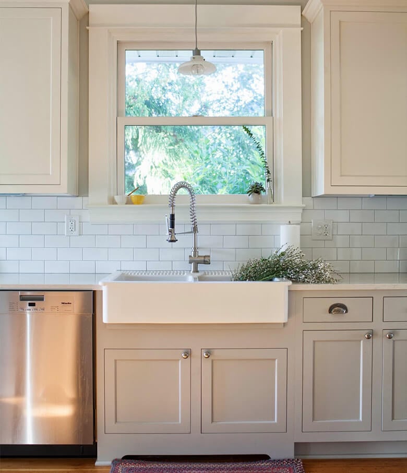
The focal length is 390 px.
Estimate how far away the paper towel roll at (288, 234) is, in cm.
230.9
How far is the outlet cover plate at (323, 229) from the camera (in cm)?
248.2
